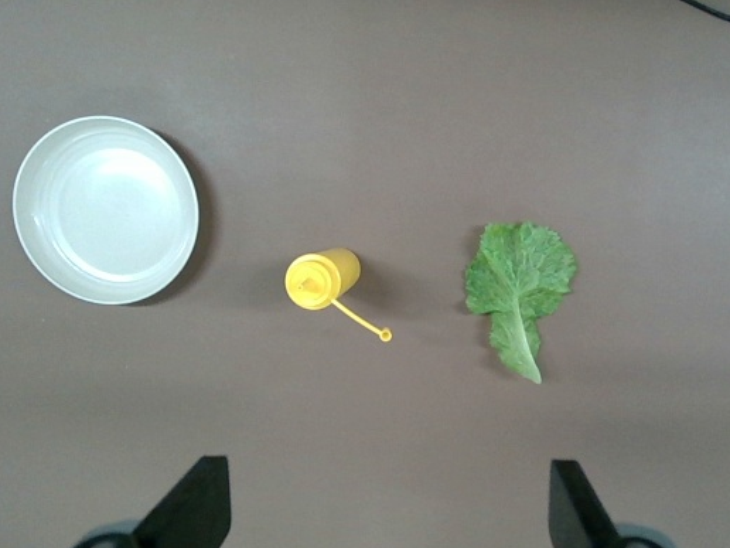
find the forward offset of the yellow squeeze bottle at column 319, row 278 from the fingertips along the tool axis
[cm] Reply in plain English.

The axial distance from the jaws to the yellow squeeze bottle at column 319, row 278 is 29.7 centimeters.

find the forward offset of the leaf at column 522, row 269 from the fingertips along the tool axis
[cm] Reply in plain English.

The axial distance from the jaws to the leaf at column 522, row 269 is 42.6 centimeters.

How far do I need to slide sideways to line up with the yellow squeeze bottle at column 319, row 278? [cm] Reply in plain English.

Seen from the wrist camera, the yellow squeeze bottle at column 319, row 278 is offset from the fingertips by 7.9 centimeters left.

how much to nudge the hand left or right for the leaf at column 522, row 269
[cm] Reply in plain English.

The left/right displacement of the leaf at column 522, row 269 relative to the tool tip is 11.3 centimeters right.

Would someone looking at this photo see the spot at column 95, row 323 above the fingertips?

Yes.

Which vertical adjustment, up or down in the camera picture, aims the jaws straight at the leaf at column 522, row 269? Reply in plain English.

Judging by the wrist camera, the tool tip reaches alignment with the leaf at column 522, row 269 by moving up.

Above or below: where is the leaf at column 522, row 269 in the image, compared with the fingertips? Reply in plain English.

In the image, the leaf at column 522, row 269 is above the fingertips.

